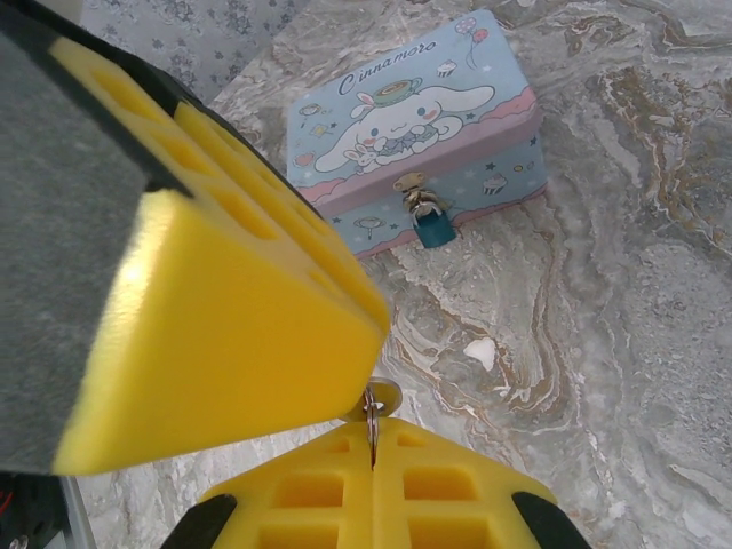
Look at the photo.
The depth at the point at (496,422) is 25.4 cm.
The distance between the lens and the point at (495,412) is 25.7 cm.
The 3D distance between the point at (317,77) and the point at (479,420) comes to 42.5 cm.
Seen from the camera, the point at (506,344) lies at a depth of 27.4 cm.
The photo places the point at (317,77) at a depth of 51.8 cm.
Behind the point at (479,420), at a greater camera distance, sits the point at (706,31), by 6.0 cm.
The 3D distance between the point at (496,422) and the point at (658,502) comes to 8.1 cm.
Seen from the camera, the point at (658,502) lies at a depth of 20.7 cm.
